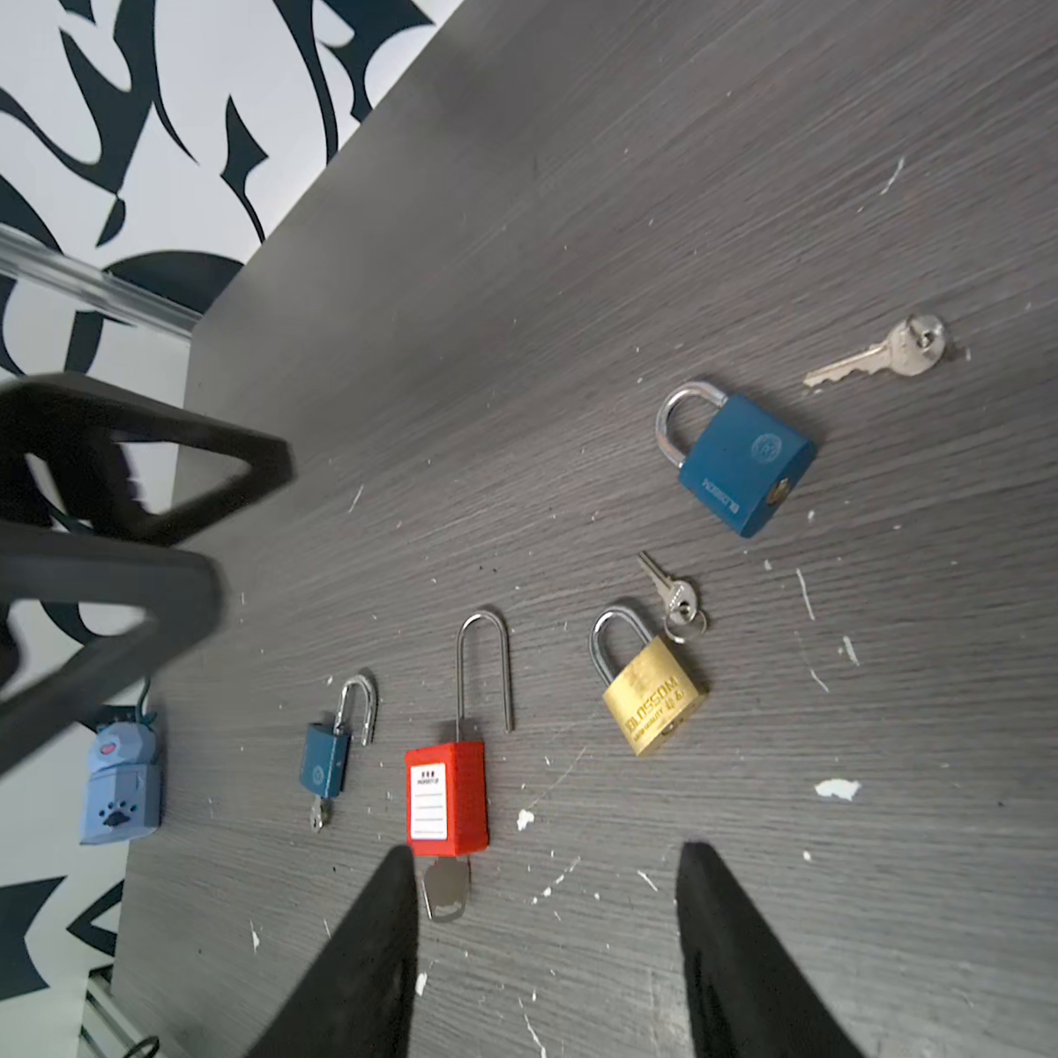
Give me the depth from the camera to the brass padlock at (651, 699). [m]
0.220 m
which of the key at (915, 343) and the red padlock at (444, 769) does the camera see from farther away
the red padlock
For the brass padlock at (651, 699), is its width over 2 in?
nope
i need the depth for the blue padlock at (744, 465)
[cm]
20.6 cm
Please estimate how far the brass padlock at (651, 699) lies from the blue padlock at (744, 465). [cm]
8.7 cm
